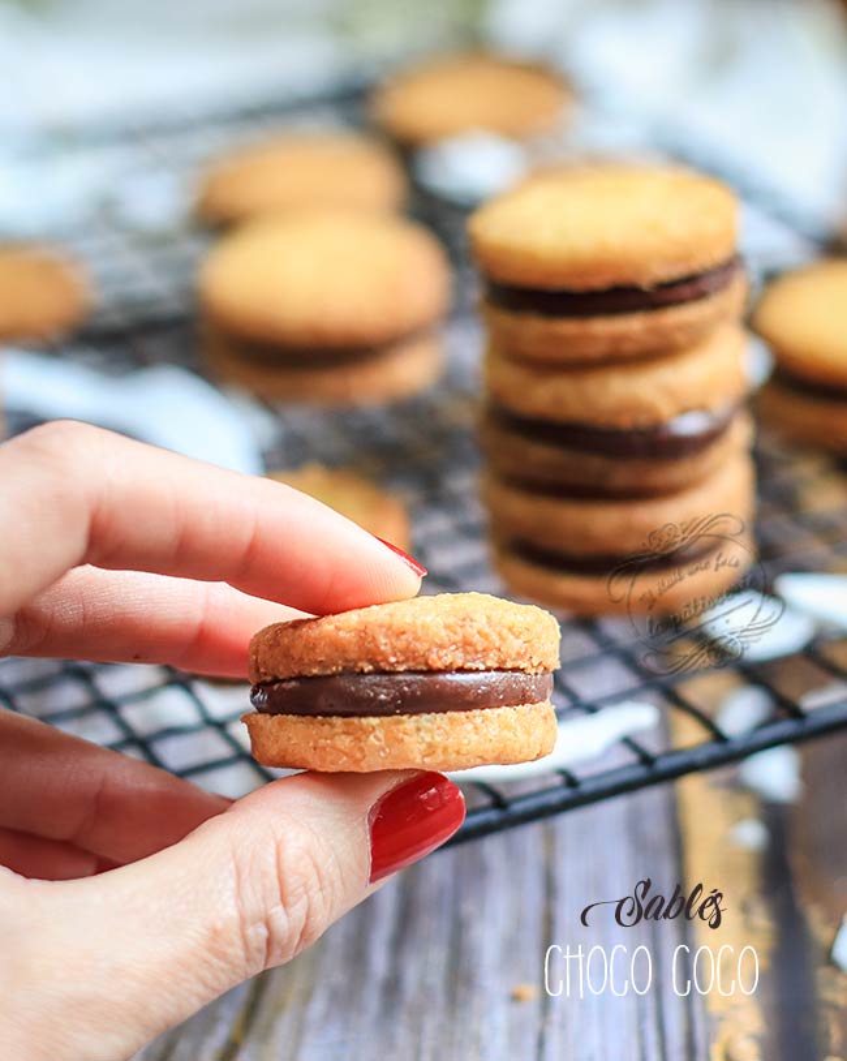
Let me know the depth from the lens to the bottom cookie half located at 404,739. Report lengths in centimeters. about 26.6 cm
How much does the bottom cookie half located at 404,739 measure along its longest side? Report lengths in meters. about 0.040 m
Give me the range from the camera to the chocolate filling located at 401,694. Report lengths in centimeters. about 26.7 cm
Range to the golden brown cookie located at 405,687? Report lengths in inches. about 10.5 in
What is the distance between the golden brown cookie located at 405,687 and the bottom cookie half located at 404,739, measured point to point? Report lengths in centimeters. about 0.7 cm
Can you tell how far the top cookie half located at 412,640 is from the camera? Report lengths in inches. about 10.5 in
